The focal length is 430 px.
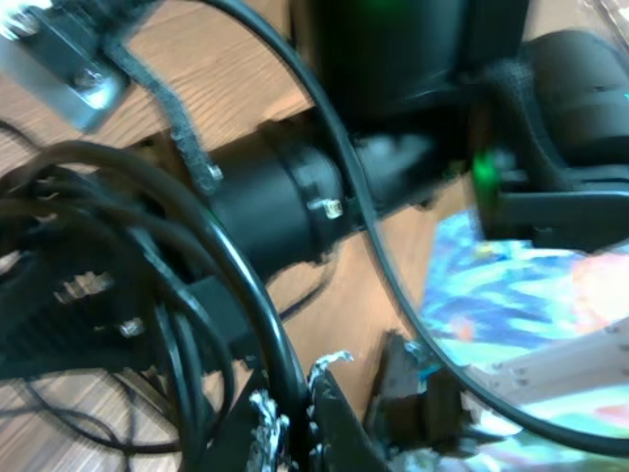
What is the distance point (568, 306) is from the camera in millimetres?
989

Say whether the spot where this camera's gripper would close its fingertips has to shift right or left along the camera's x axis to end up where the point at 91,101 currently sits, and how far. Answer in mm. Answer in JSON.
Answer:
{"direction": "left", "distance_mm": 58}

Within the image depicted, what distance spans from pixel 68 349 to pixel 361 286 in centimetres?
55.0

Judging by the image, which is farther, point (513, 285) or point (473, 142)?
point (513, 285)

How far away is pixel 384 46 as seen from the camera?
129 mm

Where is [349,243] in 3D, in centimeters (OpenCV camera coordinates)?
(5.7, 1.2, 70.6)

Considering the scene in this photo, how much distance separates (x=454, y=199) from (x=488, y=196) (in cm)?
94.2

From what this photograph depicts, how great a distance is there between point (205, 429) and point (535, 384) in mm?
343

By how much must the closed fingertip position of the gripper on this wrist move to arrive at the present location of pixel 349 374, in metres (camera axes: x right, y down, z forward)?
(0.050, 0.152, 0.479)

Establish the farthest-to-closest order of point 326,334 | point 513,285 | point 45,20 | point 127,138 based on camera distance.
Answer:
point 513,285 > point 326,334 > point 127,138 > point 45,20

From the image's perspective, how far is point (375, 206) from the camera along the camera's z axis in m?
0.164

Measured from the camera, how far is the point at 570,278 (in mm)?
960

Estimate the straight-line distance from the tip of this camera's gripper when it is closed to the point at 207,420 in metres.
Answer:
0.049

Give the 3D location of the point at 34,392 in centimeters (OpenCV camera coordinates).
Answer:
(-22.5, 12.6, 33.2)

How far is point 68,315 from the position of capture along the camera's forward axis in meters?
0.149

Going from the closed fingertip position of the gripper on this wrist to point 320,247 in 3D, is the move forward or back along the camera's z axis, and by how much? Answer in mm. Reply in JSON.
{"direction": "forward", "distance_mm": 65}

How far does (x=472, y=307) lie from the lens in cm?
111.0

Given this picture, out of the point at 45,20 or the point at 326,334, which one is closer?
the point at 45,20

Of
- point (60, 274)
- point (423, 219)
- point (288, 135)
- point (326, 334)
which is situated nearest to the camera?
point (60, 274)

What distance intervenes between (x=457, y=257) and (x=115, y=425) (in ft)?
2.861

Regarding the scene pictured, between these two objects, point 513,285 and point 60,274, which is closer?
point 60,274

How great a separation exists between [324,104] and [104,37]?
0.231 feet

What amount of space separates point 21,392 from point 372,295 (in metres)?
0.485

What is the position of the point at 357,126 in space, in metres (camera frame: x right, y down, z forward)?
(0.016, -0.040, 0.157)

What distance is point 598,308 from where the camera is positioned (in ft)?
3.156

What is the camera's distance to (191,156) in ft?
0.482

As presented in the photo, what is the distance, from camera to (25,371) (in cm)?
15.0
